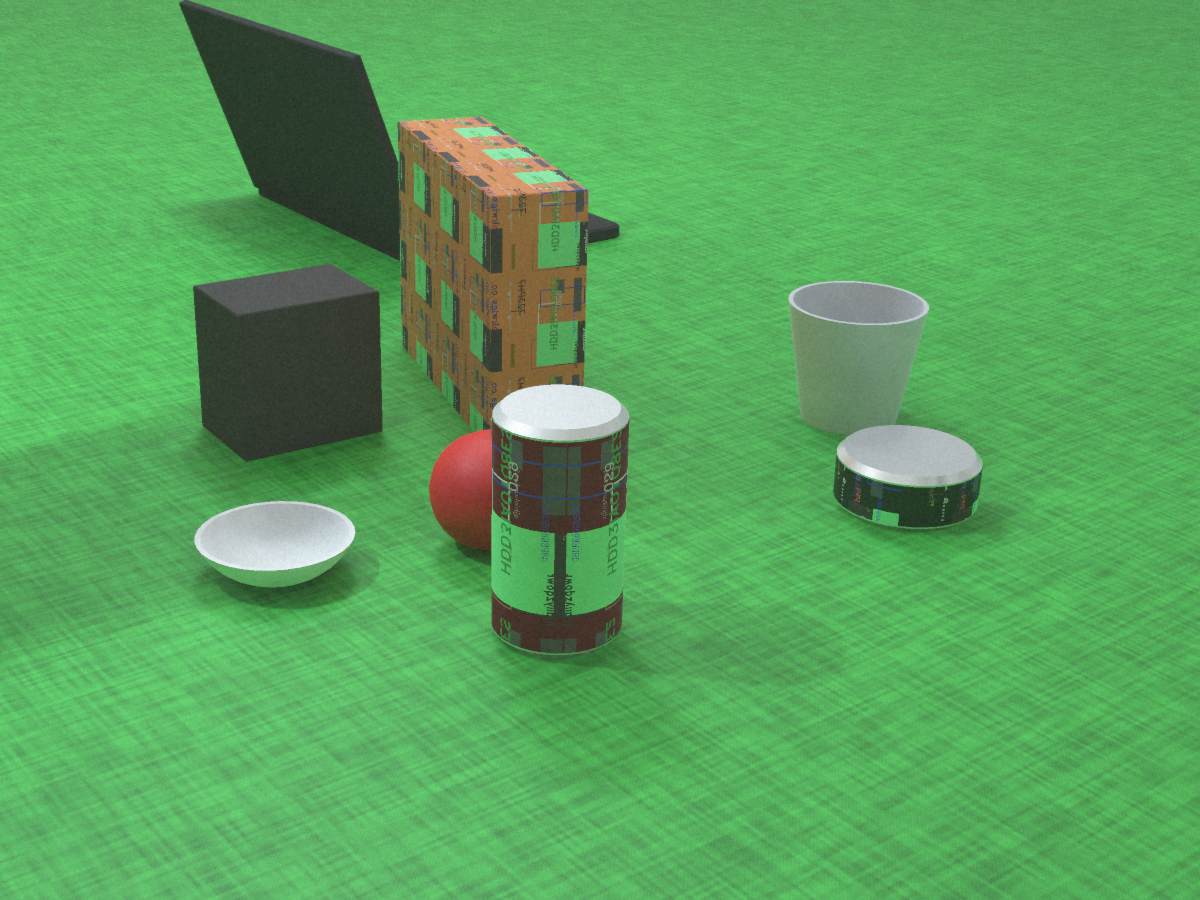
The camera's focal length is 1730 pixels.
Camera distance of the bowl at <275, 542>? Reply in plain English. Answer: Roughly 0.952 m from the viewpoint.
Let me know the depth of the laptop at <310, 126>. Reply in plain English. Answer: The depth is 1.446 m.
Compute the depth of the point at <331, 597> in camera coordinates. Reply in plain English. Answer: The point at <331, 597> sits about 0.905 m away.
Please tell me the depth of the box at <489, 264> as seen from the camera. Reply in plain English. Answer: 1.040 m.
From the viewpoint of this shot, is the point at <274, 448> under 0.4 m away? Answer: no
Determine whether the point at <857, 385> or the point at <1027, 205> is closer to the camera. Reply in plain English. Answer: That's the point at <857, 385>.
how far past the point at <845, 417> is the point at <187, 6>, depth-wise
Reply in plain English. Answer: 0.394 m behind.
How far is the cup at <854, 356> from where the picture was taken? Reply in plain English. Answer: The depth is 1.098 m.
